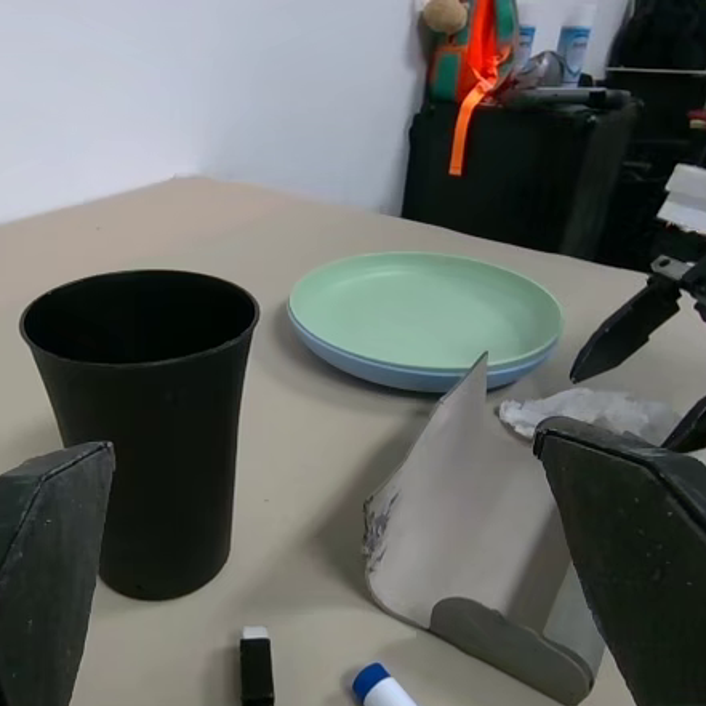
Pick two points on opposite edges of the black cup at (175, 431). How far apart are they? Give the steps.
True size: about 12.9 cm
Endpoints: (124, 272), (220, 567)
Size in the image = sqrt((220 - 124)^2 + (567 - 272)^2) = 310 px
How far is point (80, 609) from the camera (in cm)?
8.5
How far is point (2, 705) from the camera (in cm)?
6.1
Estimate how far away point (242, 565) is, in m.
0.279
